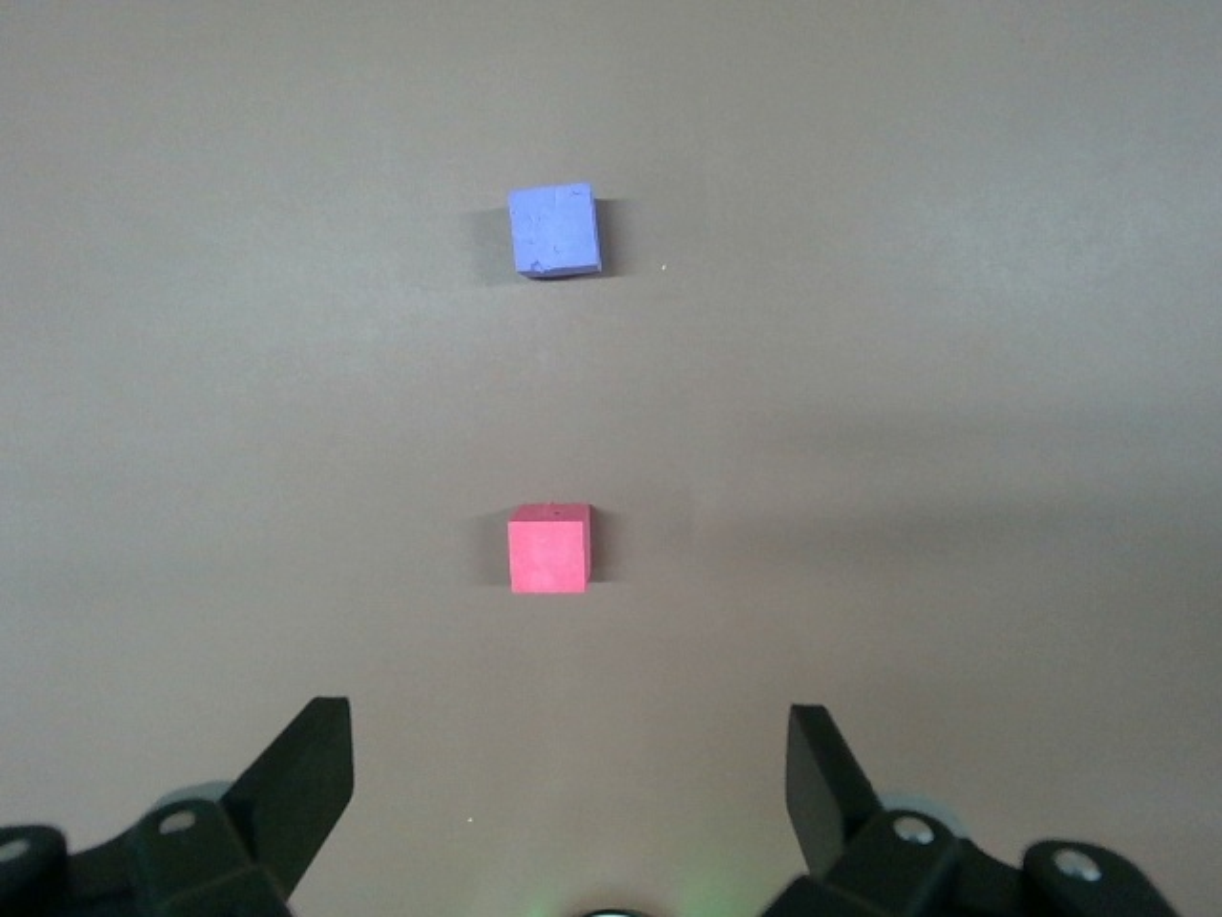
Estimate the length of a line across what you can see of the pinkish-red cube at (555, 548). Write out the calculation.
Physical size ≈ 6.5 cm
Endpoints: (508, 548), (590, 548)
Size in the image = 590 − 508 = 82 px
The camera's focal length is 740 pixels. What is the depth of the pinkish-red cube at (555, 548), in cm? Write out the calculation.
Distance from the camera = focal length × physical size / size in the image = 740 × 6.5 / 82 = 58.7 cm
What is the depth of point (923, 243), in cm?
58.7
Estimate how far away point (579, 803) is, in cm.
68.0
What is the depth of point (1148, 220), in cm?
57.9
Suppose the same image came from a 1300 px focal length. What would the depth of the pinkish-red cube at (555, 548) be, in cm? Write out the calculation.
Distance from the camera = focal length × physical size / size in the image = 1300 × 6.5 / 82 = 103.0 cm
